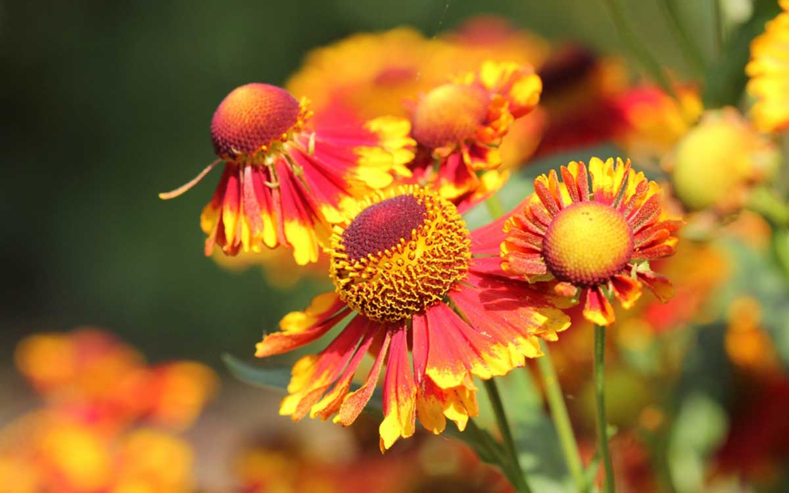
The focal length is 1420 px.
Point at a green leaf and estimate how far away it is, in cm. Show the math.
Location: (373, 405)
Edges: (221, 358), (501, 448)
Size in pixels = √((501 - 221)² + (448 - 358)²) = 294 px
Real size ≈ 4.1 cm
Depth = focal length × real size / size in pixels = 1420 × 4.1 / 294 = 19.8 cm
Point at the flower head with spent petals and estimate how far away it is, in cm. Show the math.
Location: (411, 315)
Edges: (281, 403), (500, 268)
Size in pixels = √((500 - 281)² + (403 - 268)²) = 257 px
Real size ≈ 3.4 cm
Depth = focal length × real size / size in pixels = 1420 × 3.4 / 257 = 18.8 cm
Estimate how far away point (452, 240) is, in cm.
19.3
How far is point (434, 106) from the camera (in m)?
0.210
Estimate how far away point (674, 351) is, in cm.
27.0
